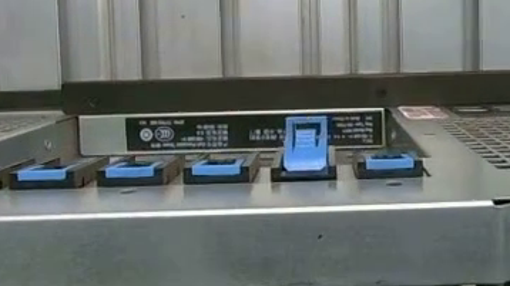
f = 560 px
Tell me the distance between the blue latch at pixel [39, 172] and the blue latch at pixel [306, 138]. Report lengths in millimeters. 64 millimeters
